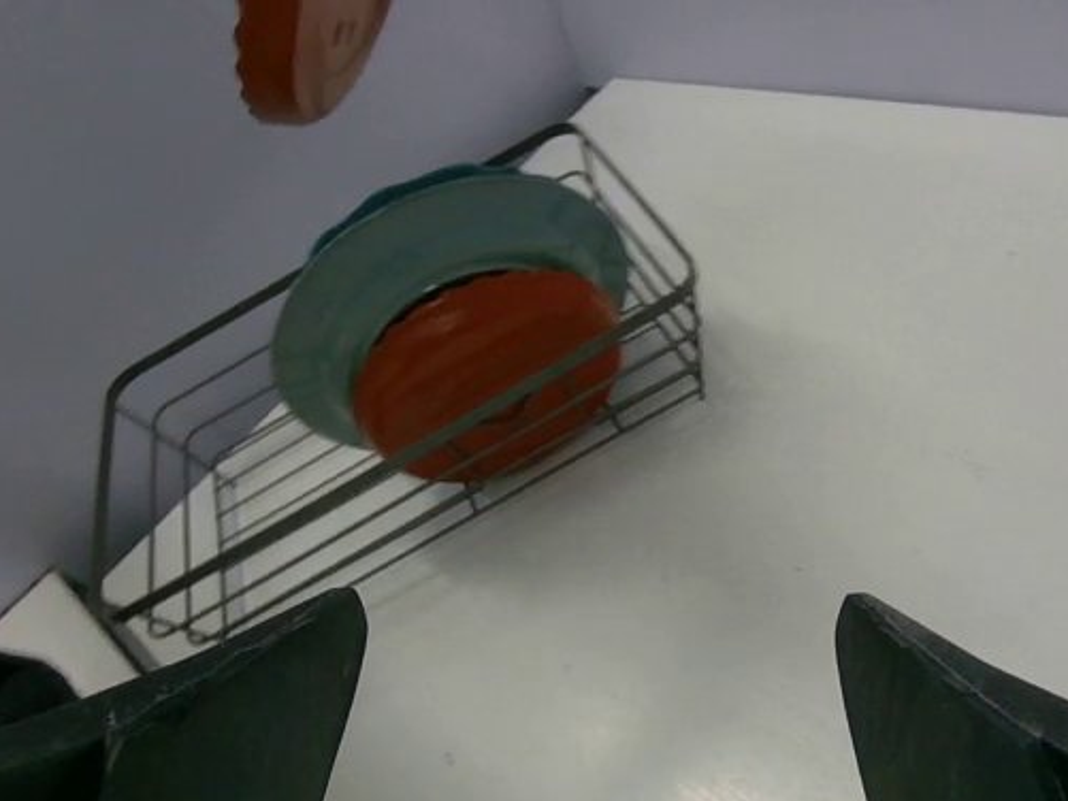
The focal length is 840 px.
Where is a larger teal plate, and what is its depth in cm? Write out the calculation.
Position in the image: (450, 233)
Endpoints: (275, 381), (593, 204)
Size in pixels = √((593 − 275)² + (381 − 204)²) = 364 px
True size ≈ 20.0 cm
Depth = focal length × true size / size in pixels = 840 × 20.0 / 364 = 46.2 cm
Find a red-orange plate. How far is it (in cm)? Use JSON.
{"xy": [303, 47], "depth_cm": 34.8}
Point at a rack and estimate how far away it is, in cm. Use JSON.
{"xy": [222, 463], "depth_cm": 71.6}
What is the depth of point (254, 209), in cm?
71.3
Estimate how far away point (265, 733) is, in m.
0.110
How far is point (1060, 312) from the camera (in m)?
0.506
